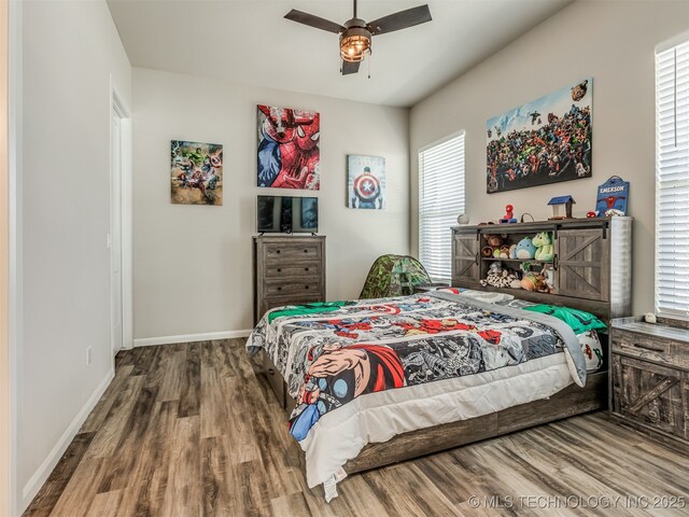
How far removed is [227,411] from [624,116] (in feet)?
12.0

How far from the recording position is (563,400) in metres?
2.46

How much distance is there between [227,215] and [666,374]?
4.36m

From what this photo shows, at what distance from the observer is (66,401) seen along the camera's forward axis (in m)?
2.21

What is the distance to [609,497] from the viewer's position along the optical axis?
172cm

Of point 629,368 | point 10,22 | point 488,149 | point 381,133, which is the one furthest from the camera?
point 381,133

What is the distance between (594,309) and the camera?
2.80 metres

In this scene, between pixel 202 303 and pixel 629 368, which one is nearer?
pixel 629 368

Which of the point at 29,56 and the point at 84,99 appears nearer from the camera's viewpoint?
the point at 29,56

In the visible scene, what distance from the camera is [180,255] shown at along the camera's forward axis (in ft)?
14.7

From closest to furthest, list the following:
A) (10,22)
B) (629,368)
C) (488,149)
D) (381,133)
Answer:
(10,22) < (629,368) < (488,149) < (381,133)

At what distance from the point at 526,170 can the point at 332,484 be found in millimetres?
3279

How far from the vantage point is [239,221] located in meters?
4.74

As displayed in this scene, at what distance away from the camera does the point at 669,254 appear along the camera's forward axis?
2562mm

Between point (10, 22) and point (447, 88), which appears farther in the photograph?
point (447, 88)

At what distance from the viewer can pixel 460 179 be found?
4.64m

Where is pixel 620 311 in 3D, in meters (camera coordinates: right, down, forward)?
(2.03, 0.39, 2.73)

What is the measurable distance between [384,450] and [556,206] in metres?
2.54

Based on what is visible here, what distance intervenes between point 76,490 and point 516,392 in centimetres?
238

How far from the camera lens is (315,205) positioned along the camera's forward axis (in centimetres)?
491

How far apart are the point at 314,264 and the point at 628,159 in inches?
127

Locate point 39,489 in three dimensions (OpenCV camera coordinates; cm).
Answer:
(-147, 111, 178)

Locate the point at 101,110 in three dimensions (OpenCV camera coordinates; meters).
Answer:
(-2.00, -1.22, 3.06)
